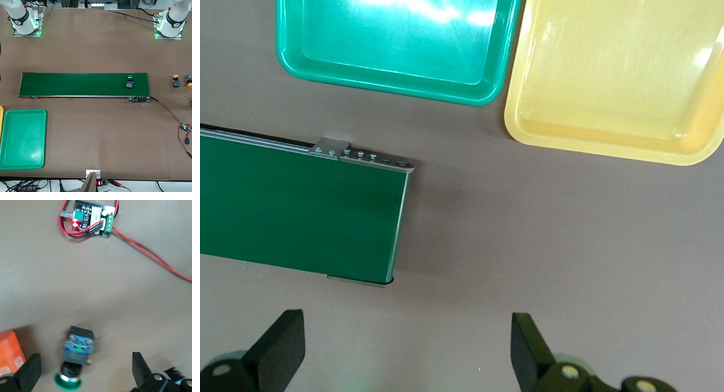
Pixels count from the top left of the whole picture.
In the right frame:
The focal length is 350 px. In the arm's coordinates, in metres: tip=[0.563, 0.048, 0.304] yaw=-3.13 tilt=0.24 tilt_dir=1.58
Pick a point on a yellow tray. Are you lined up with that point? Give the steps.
Yellow tray: pixel (614, 63)
Spot straight below the gripper: (423, 156)
Offset right in the image ≈ 0.223 m
Offset up in the image ≈ 0.112 m
Image right, in the arm's axes = (cos(yaw), sin(yaw)) = (cos(-3.13), sin(-3.13)) = (-1.000, -0.012)
Image up, in the arm's axes = (-sin(yaw), cos(yaw)) = (0.012, -1.000)
Move = offset right · image right + offset up · image up = 0.223 · (-1.000, -0.012) + 0.112 · (0.012, -1.000) = (-0.222, -0.115) m
Goal = tip + move = (0.563, 0.048) + (-0.222, -0.115) = (0.341, -0.067) m
Distance to move = √((-0.222)² + (-0.115)²) = 0.250 m
Lined up (within 0.02 m)? 0.250 ≥ 0.02, so no
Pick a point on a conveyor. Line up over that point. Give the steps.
Conveyor: pixel (267, 200)
Spot straight below the gripper: (423, 156)
Offset right in the image ≈ -0.175 m
Offset up in the image ≈ -0.032 m
Image right, in the arm's axes = (cos(yaw), sin(yaw)) = (cos(-3.13), sin(-3.13)) = (-1.000, -0.012)
Image up, in the arm's axes = (-sin(yaw), cos(yaw)) = (0.012, -1.000)
Move = offset right · image right + offset up · image up = -0.175 · (-1.000, -0.012) + (-0.032) · (0.012, -1.000) = (0.175, 0.034) m
Goal = tip + move = (0.563, 0.048) + (0.175, 0.034) = (0.738, 0.082) m
Distance to move = √(0.175² + 0.034²) = 0.178 m
Lined up before the move (within 0.02 m)? 0.178 ≥ 0.02, so no
